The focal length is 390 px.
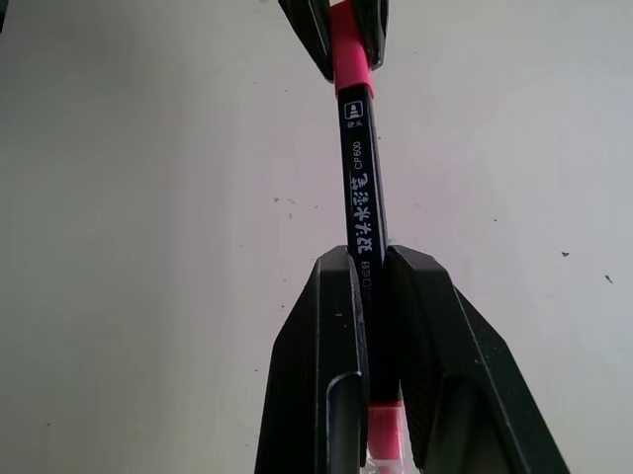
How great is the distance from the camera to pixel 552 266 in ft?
0.564

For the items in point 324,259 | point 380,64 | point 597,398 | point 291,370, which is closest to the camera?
point 291,370

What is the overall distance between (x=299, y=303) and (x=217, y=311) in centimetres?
9.6

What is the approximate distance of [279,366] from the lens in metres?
0.062

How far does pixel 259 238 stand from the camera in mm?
173

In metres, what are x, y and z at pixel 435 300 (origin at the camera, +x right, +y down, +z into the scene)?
(0.022, 0.011, 0.068)

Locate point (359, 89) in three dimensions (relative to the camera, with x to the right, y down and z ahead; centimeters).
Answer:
(1.4, -4.1, 10.9)

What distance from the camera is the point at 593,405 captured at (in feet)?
0.499

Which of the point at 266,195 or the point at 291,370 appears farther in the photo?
the point at 266,195

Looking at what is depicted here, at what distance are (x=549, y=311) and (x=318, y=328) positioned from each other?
0.466 feet

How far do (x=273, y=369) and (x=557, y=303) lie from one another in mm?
153

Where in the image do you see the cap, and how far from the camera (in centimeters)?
(348,50), 11.2 centimeters

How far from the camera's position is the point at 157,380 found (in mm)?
149

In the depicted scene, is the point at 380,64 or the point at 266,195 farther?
the point at 266,195

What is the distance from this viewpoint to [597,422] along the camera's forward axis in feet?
0.492

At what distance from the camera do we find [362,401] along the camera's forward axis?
0.200 feet

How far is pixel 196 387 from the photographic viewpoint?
14.9 cm

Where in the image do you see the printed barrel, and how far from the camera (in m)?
(362, 167), 0.103 m
